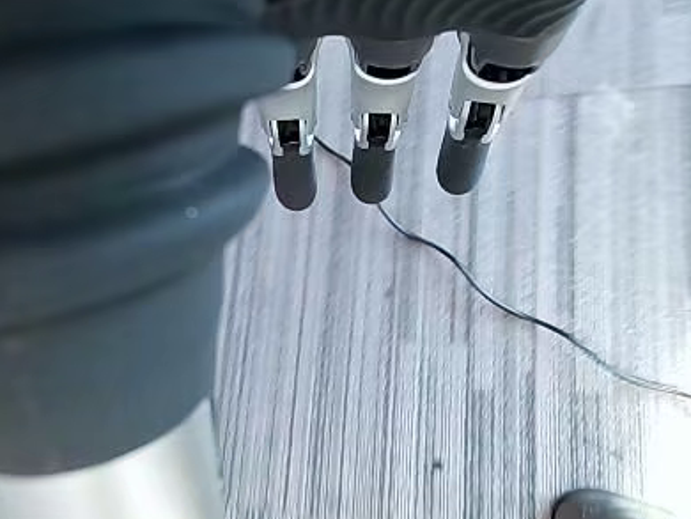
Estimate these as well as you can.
Question: Depth reading at the point at 149,495 in centimetres? Round it. Reply in plain English.
Answer: I'd estimate 7 cm.

Question: Which one is closer to the lens, the point at 362,146 or the point at 323,415, in this image? Reply in plain English.
Answer: The point at 362,146, I think.

Question: Along the viewing direction, how far away is the point at 124,20 in centimetres? Round it. Reply in plain English.
Answer: Maybe 5 cm.

